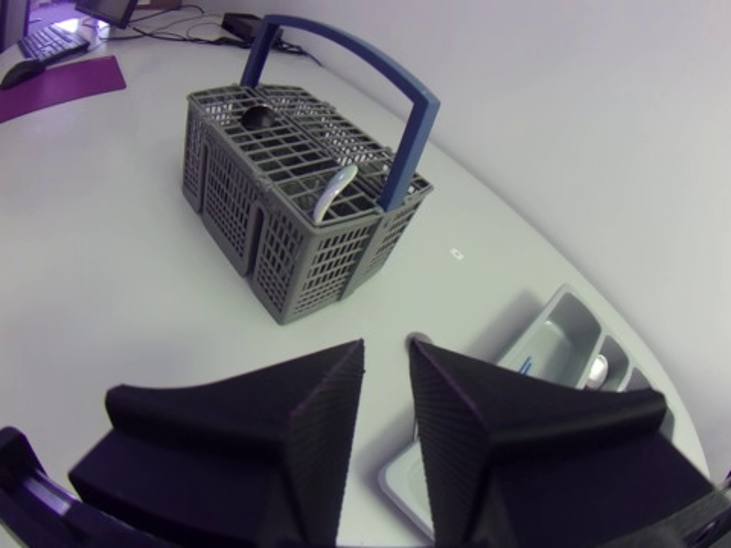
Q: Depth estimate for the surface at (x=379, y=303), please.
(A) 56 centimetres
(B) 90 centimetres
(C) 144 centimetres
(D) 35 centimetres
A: D
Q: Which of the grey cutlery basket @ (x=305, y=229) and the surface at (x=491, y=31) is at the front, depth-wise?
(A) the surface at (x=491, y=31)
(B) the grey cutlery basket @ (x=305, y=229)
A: B
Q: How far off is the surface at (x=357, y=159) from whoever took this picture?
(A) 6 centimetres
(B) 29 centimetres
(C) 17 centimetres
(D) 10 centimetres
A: B
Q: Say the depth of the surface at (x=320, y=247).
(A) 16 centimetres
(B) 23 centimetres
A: B
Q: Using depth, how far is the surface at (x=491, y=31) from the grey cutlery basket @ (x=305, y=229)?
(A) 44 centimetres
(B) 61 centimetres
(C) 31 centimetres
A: B
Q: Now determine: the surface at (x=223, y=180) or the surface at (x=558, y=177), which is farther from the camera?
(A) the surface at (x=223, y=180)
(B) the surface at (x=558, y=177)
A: B
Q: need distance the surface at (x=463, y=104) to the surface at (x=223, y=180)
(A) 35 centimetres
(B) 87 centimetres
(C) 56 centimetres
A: C
